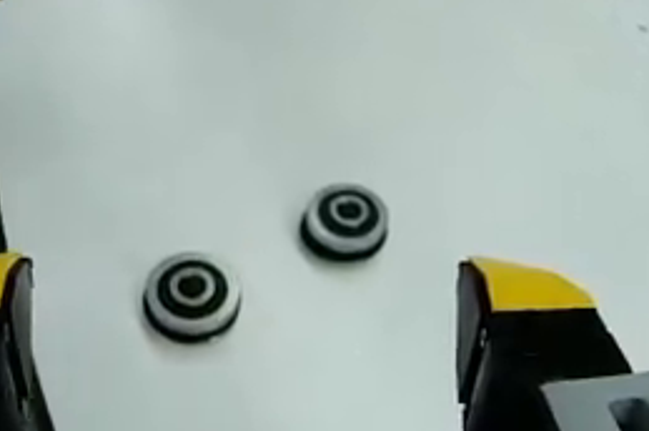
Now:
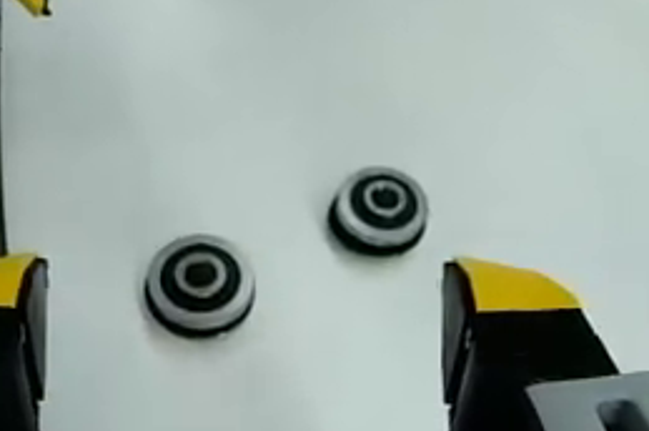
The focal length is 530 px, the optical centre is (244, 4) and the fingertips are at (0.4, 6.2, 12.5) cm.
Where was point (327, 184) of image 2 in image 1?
[296, 200]
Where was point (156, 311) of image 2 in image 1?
[154, 320]
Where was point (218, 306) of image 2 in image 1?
[209, 313]
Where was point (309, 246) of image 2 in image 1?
[283, 256]
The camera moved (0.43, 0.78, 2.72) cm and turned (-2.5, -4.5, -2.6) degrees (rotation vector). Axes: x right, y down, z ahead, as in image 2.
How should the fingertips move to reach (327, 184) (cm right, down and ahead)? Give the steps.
Same point in image 1: (296, 200)
Lens distortion: small
With the camera's turn undone = (296, 200) rotated by (2.5, 4.5, 2.6) degrees = (329, 179)
Shift in y = 179 − 184 = -5 px, too small to triangulate
Depth ≈ 24.7 cm
Right of the camera ≈ 4.0 cm
Down from the camera ≈ 8.8 cm
From the fingertips = (right, down, depth) − fingertips = (4.0, 8.8, 24.7) − (0.4, 6.2, 12.5) = (3.6, 2.6, 12.2) cm
Between the fingers? no
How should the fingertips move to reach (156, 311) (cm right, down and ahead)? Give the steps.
Same point in image 1: (154, 320)
Lens distortion: too large to triangulate
Depth ≈ 17.6 cm
Right of the camera ≈ -3.4 cm
Down from the camera ≈ 11.7 cm
From the fingertips = (right, down, depth) − fingertips = (-3.4, 11.7, 17.6) − (0.4, 6.2, 12.5) = (-3.8, 5.5, 5.1) cm
Between the fingers? no
